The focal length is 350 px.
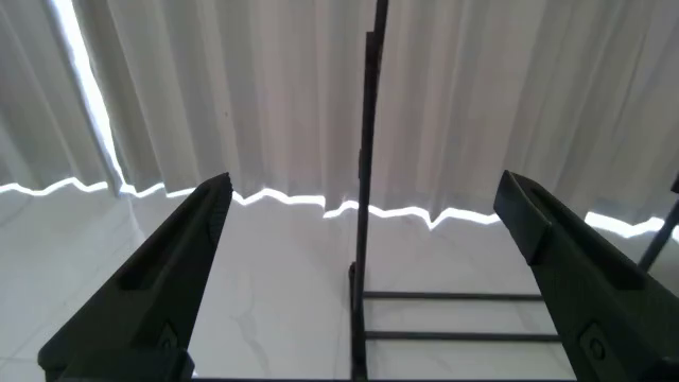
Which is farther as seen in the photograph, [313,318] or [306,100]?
[306,100]

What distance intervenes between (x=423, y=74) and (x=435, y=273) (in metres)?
0.675

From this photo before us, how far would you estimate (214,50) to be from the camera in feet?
3.768

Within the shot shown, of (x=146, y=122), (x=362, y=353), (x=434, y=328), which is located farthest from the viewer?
(x=146, y=122)

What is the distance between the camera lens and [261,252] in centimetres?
119.4

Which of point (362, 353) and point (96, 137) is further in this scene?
point (96, 137)

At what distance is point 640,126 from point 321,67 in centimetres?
116.3

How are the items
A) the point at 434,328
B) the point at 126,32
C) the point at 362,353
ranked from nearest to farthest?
the point at 362,353
the point at 434,328
the point at 126,32

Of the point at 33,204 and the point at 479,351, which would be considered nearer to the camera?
the point at 479,351

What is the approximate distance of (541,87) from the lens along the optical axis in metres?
1.174

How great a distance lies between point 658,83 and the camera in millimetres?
1149

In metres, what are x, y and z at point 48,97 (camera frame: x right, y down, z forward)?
(-1.090, -0.369, 1.290)

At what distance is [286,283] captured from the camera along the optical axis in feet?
3.554

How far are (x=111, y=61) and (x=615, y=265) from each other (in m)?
1.468

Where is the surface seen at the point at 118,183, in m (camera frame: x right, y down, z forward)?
(-0.921, -0.048, 1.446)

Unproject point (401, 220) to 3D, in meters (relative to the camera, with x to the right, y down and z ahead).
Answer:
(0.258, 0.103, 1.370)

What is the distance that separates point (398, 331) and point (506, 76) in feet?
2.971

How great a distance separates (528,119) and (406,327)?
855mm

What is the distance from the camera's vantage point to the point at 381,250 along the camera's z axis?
1.221m

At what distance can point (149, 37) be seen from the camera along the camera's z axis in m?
1.135

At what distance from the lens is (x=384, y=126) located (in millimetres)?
1284

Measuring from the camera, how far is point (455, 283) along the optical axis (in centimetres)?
110.5

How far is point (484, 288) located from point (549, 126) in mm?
634
